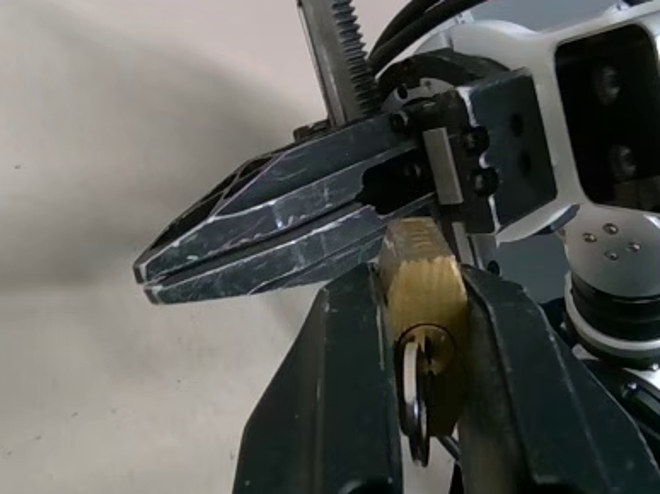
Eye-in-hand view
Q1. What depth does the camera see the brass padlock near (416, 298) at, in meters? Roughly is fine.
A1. About 0.09 m

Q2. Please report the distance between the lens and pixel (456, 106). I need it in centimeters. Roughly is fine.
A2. About 15 cm

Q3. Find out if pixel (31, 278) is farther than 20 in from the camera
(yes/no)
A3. No

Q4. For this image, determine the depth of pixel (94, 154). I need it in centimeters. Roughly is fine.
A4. About 22 cm

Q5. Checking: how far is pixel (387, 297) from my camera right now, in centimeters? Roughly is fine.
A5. About 9 cm

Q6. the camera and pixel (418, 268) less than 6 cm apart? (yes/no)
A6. No

